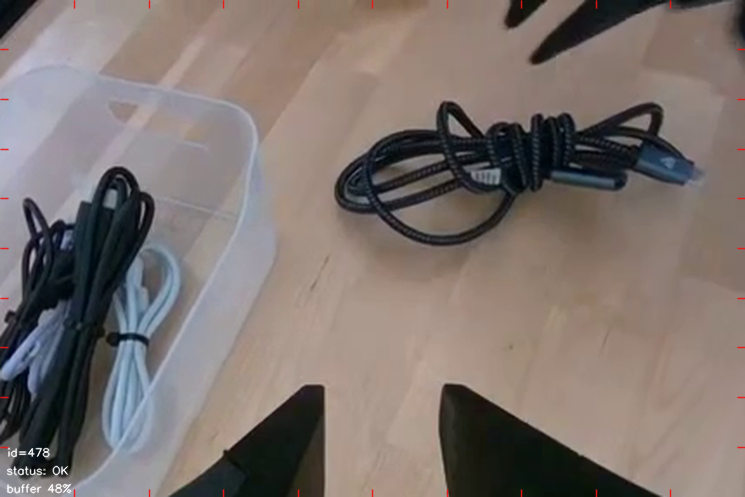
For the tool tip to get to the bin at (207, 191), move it 84 millimetres to the left, 11 millimetres up and 257 millimetres forward.
